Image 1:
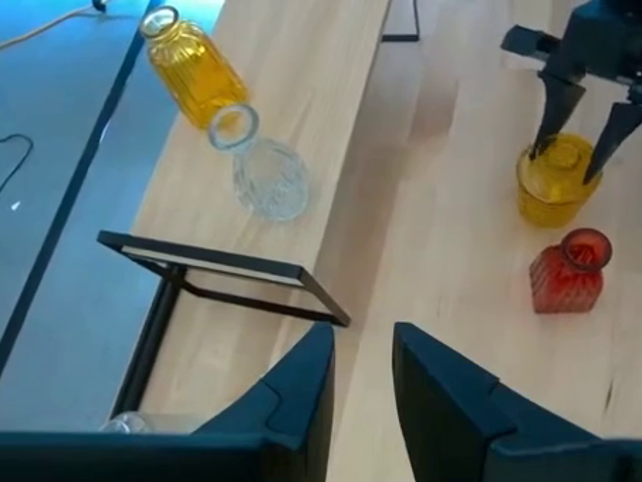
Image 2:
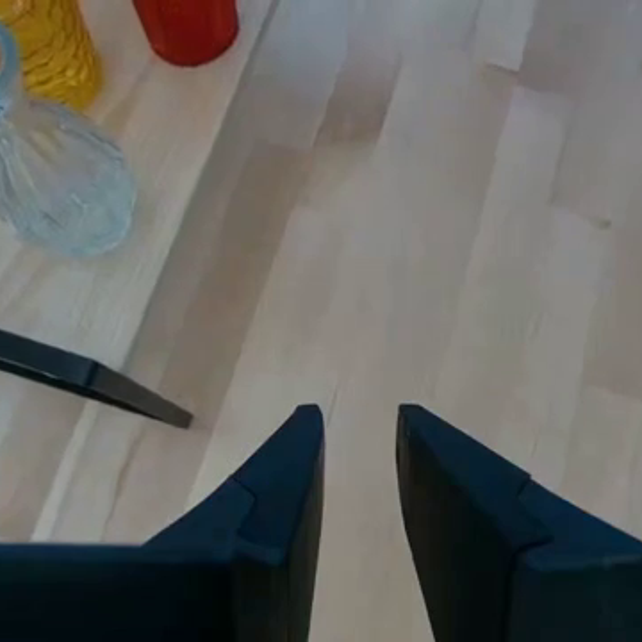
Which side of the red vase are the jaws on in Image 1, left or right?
left

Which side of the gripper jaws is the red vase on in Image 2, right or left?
left

